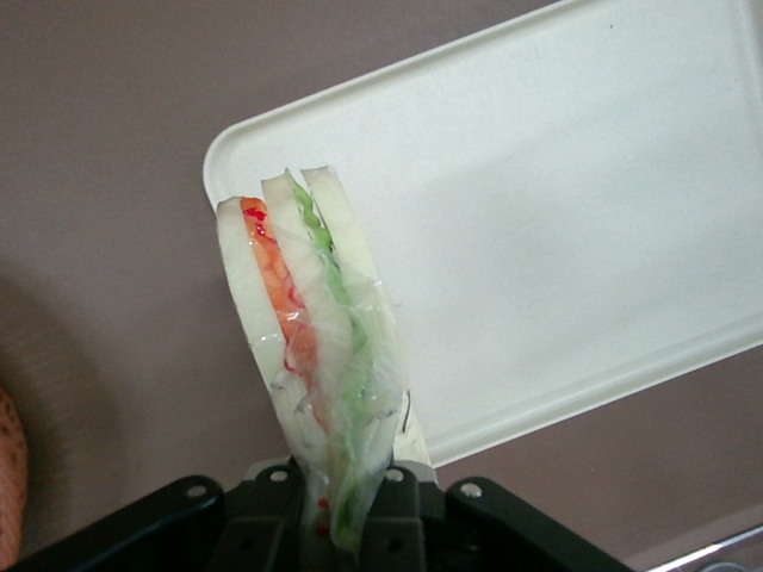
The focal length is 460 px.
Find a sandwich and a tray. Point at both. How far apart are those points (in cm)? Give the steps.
Sandwich: pixel (312, 347), depth: about 14.1 cm
Tray: pixel (572, 203), depth: about 31.6 cm
Gap in the image plane: about 17.0 cm
Depth gap = 31.6 - 14.1 = 17.5 cm
Distance = sqrt(gap in the image plane^2 + depth gap^2) = sqrt(17.0^2 + 17.5^2) = 24.4 cm
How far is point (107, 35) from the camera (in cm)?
28.6
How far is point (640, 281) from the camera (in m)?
0.327
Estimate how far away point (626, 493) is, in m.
0.355
